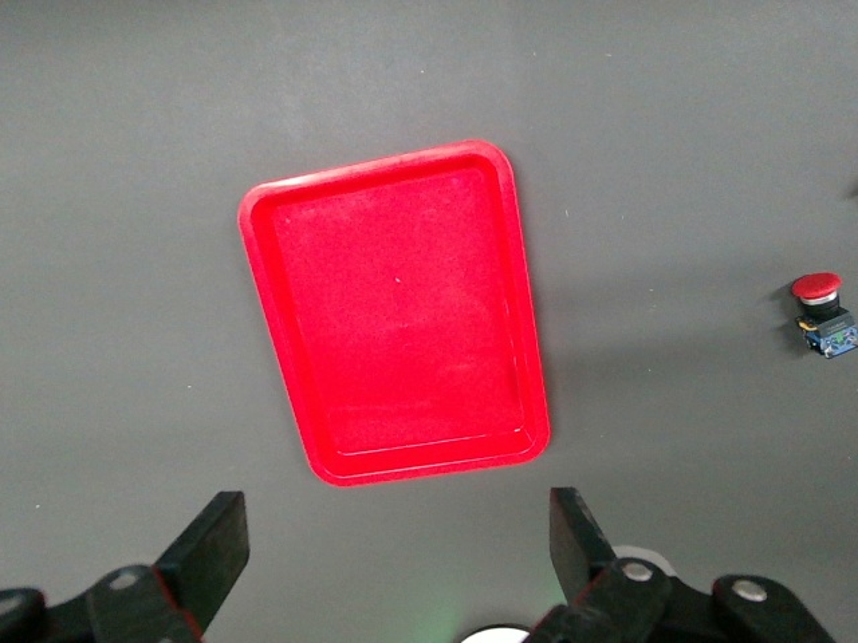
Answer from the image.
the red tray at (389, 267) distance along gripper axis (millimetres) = 370
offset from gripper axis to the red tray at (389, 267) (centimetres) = 3 to the left, then 9 up
